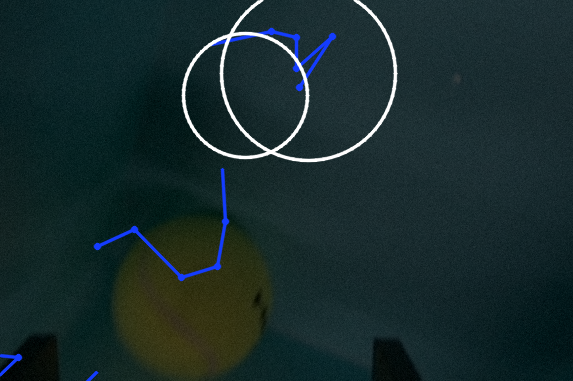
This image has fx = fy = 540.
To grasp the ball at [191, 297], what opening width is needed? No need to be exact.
67 mm

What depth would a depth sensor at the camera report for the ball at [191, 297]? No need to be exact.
204 mm

